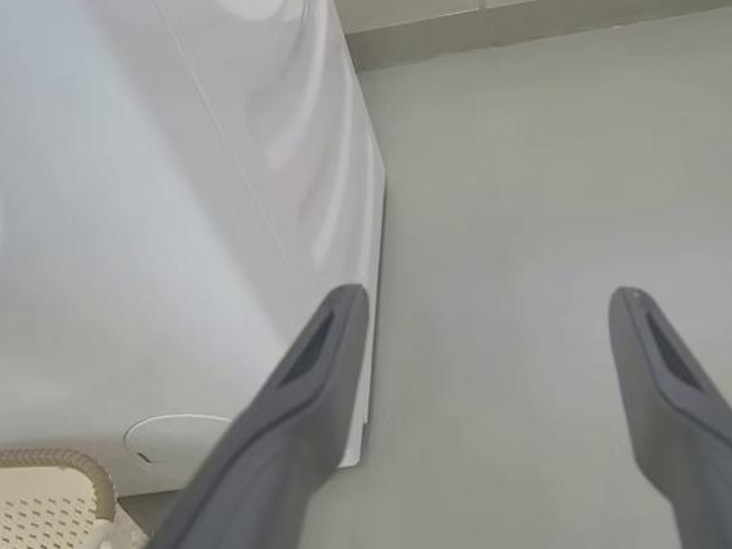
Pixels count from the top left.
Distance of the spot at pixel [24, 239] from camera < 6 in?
No
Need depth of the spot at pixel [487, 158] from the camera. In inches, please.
32.6 in
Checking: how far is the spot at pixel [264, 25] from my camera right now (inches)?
18.1 in
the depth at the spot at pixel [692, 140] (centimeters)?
73.8 cm
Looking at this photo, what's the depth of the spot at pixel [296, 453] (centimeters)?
8.1 cm
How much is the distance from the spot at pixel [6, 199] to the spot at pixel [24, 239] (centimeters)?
2.7 cm
